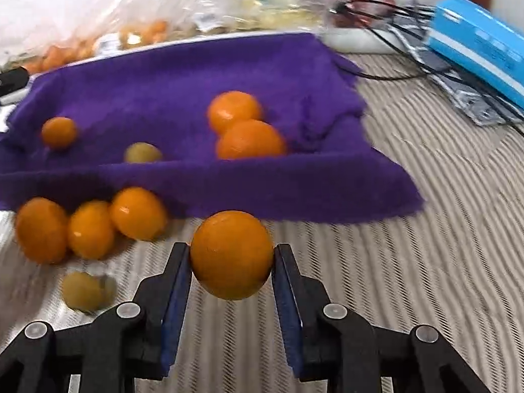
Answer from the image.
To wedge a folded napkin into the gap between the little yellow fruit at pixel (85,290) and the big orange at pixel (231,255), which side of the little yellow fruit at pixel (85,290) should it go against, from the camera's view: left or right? right
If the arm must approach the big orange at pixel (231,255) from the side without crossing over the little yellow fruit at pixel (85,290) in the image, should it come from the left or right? right
